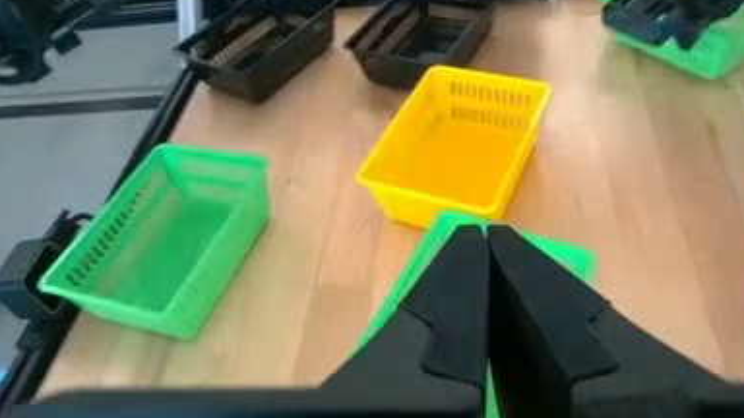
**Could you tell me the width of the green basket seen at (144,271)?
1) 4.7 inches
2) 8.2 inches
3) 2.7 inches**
1)

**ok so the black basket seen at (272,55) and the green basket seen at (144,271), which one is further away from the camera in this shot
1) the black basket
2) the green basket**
1)

